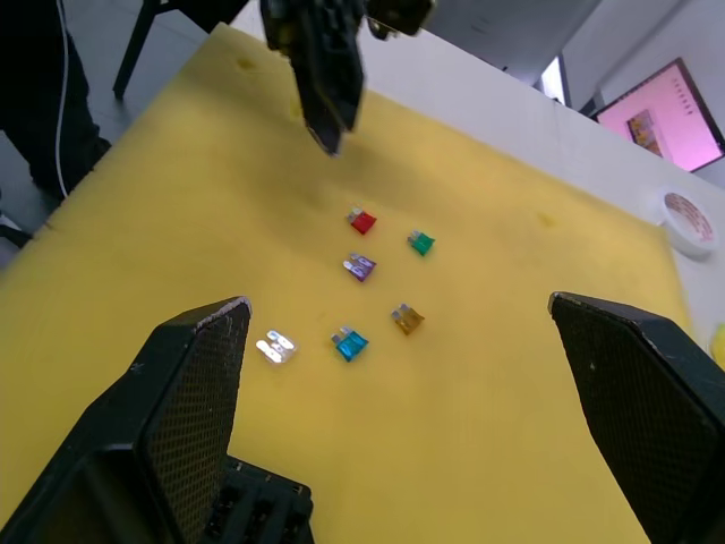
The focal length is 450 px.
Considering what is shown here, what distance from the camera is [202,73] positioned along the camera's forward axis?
13.79 inches

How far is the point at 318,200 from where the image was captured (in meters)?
0.325

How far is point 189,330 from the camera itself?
0.071 meters

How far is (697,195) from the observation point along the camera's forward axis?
25.37 inches

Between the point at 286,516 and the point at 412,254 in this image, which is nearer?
the point at 286,516

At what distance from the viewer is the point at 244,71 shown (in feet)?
1.211

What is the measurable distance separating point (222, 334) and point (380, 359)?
7.93 inches

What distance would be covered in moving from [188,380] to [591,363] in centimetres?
7.4

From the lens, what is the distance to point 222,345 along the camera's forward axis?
0.083 metres

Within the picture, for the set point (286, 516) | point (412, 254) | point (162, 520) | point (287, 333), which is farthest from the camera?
point (412, 254)

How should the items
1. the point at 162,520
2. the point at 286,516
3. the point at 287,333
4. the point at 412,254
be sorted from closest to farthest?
the point at 162,520 → the point at 286,516 → the point at 287,333 → the point at 412,254

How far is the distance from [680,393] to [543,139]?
545mm

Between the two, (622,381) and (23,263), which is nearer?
(622,381)

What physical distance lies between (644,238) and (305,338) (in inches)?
16.86

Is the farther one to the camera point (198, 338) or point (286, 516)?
point (286, 516)

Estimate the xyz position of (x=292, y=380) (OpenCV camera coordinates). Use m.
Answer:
(-0.041, 0.061, 0.247)

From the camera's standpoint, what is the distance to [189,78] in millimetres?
341

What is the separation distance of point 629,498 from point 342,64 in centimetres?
22.6

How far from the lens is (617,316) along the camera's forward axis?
7.8 centimetres

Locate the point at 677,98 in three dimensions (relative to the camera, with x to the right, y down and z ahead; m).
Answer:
(0.670, -0.371, 0.943)

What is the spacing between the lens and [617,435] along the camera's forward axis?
0.255 feet

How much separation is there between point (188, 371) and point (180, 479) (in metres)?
0.016

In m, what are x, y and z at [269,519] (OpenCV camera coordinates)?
(-0.041, 0.104, 0.183)
